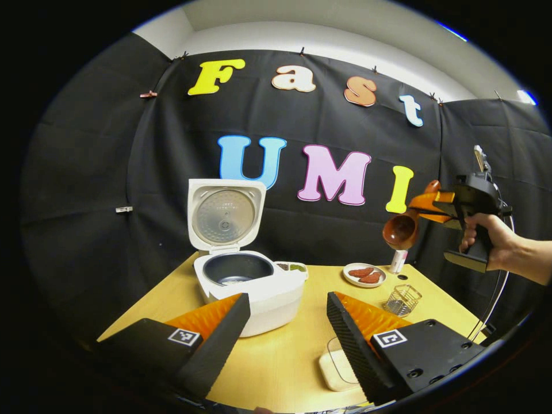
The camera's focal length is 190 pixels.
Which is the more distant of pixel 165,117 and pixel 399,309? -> pixel 165,117
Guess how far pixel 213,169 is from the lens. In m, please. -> 0.846
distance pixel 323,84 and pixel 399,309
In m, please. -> 1.212
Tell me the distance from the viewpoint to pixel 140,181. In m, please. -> 0.812
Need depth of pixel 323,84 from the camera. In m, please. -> 0.779
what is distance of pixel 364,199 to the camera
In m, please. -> 0.862
